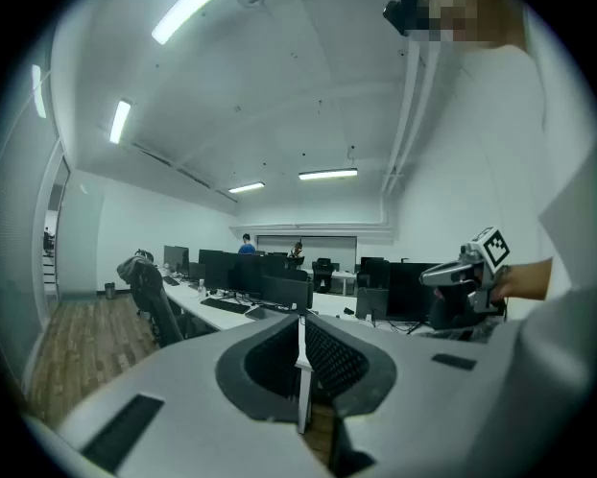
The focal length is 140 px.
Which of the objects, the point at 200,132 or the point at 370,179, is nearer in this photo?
the point at 200,132

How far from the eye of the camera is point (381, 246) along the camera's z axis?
367.2 cm

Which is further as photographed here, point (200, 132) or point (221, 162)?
point (221, 162)

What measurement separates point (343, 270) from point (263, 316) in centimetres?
359.6

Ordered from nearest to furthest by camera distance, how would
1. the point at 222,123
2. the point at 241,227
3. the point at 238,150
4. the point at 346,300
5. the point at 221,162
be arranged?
the point at 346,300 → the point at 222,123 → the point at 238,150 → the point at 221,162 → the point at 241,227

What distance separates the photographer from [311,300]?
121.3 cm

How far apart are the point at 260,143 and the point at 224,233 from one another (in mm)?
3582

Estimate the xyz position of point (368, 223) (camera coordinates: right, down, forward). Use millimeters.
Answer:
(1709, -394, 3339)

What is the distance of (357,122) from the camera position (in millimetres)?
2003

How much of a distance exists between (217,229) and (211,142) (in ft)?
10.168

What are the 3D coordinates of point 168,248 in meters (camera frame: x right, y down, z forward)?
(-2.456, 0.163, 2.195)

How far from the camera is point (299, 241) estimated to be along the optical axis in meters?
4.837

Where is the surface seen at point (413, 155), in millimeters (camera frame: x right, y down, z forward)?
(2109, -1565, 2031)

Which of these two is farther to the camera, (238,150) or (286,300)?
(238,150)

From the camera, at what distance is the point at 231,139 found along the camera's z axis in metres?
2.647

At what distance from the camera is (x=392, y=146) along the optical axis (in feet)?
7.570

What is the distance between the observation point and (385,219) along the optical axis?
126.12 inches

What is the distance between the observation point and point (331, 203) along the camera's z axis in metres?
4.252

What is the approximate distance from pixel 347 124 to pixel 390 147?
1029 millimetres

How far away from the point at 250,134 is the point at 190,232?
3299 mm

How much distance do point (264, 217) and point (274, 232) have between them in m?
0.710

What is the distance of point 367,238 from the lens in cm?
386.8

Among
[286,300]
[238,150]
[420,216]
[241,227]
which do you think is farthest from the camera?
[241,227]
